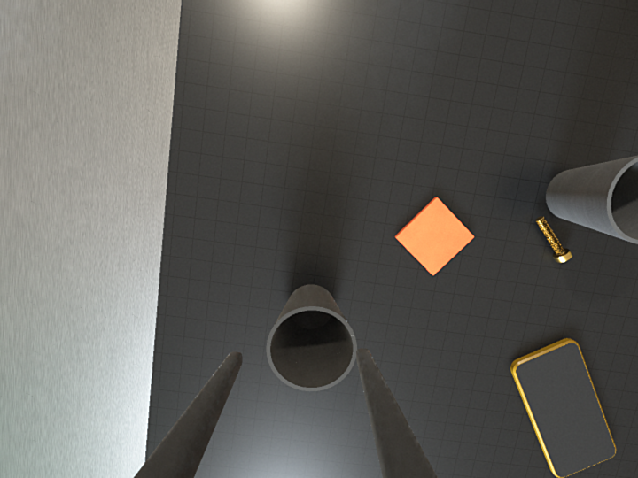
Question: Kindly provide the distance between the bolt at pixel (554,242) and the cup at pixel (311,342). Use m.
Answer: 0.252 m.

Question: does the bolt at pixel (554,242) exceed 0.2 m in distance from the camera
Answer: Yep.

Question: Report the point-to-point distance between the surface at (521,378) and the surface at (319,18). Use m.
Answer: 0.403 m.

